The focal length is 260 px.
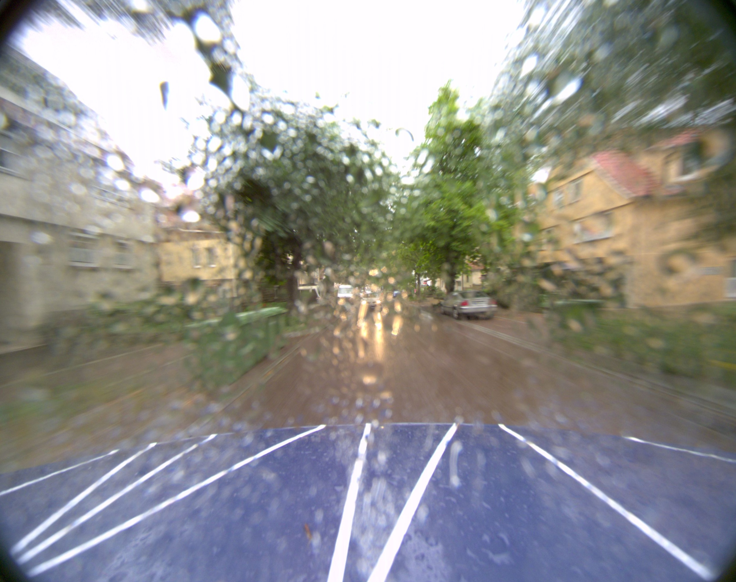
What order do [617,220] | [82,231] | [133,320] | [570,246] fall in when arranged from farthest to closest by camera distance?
[570,246]
[617,220]
[133,320]
[82,231]

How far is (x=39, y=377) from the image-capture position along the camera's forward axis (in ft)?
18.2

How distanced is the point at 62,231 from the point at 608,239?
23.6 metres

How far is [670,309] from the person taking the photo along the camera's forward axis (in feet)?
39.3

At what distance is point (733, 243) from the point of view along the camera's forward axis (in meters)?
4.08

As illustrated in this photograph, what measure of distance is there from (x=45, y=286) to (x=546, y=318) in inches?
368

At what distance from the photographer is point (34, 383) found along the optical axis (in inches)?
200

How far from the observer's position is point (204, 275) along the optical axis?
59.1ft

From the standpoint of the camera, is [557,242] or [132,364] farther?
[557,242]

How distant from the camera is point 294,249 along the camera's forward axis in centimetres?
1074

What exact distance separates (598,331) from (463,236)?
6.62 metres

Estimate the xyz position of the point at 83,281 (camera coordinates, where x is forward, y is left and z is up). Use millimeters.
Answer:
(9473, 10466, 457)

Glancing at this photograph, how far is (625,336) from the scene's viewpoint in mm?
5496

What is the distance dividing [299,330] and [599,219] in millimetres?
16884

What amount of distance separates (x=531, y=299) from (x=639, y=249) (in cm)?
517

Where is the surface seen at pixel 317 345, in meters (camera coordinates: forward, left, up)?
(7.93, 1.60, -1.58)

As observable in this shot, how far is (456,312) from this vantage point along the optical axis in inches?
496

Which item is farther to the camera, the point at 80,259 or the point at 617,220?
the point at 617,220

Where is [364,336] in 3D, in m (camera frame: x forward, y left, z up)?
(9.19, 0.19, -1.51)

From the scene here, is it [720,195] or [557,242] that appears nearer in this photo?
[720,195]

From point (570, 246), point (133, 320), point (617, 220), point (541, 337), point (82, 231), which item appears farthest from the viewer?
point (570, 246)

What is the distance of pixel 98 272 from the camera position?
9.96 metres

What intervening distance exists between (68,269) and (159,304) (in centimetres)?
286
